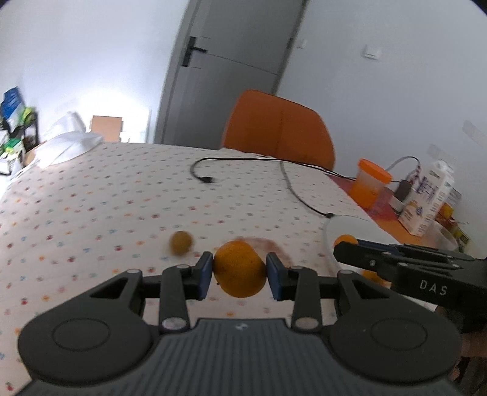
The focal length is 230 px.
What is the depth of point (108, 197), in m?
0.276
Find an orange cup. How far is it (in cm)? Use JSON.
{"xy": [370, 186], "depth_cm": 50.4}
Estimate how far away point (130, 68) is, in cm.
121.2
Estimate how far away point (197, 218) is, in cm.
30.1
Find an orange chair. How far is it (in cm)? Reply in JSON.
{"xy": [280, 131], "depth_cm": 81.3}
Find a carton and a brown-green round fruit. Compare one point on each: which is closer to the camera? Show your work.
Carton: pixel (432, 198), depth ≈ 43.7 cm
Brown-green round fruit: pixel (181, 242), depth ≈ 23.0 cm
Compare the depths: 23.0 < 43.7
Closer to the camera: brown-green round fruit
